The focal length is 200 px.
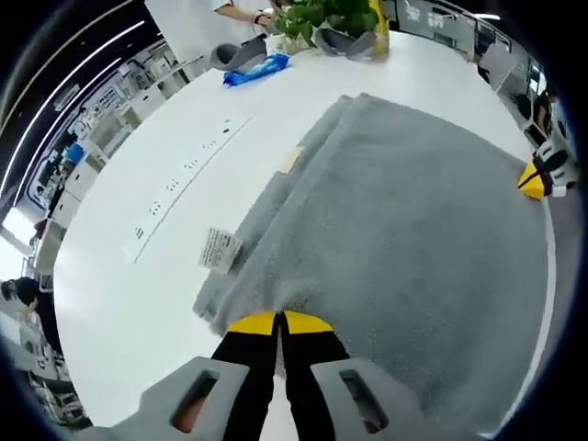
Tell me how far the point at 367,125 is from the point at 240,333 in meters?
0.252

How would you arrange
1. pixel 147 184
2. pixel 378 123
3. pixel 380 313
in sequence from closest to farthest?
1. pixel 380 313
2. pixel 378 123
3. pixel 147 184

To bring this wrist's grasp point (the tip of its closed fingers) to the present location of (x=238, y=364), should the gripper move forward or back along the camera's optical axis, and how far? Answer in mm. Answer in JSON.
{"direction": "back", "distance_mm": 65}

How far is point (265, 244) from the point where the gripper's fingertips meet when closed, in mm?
50

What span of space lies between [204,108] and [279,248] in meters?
0.403

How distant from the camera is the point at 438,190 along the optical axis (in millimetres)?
148

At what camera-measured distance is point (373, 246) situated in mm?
134

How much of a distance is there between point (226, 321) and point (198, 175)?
0.625 ft

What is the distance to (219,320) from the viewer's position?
138 mm

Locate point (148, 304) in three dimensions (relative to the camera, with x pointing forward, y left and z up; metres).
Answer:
(0.164, 0.156, -0.091)

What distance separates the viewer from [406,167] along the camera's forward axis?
6.62 inches

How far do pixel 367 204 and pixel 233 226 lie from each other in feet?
0.408

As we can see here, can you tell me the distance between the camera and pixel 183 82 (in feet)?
8.680

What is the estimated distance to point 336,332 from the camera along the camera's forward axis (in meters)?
0.114

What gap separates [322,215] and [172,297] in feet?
0.546

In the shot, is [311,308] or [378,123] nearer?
[311,308]

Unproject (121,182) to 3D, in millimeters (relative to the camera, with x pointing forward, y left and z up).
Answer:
(328, 390, 97)

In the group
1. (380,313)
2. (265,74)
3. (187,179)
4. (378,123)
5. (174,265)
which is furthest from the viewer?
(265,74)

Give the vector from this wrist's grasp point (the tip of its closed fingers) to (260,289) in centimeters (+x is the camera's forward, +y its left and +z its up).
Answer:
(1.3, 1.7, 0.2)

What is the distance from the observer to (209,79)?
531 millimetres

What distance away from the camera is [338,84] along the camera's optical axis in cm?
28.2

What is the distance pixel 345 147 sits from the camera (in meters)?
0.198

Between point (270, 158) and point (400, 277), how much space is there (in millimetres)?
181

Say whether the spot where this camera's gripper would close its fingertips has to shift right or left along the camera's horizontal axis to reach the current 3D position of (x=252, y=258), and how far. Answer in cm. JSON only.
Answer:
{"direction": "left", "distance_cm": 2.6}

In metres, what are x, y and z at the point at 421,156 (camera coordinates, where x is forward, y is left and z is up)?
(0.170, -0.150, 0.075)

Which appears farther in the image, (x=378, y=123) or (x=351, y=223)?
(x=378, y=123)

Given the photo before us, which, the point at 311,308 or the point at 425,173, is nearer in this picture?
the point at 311,308
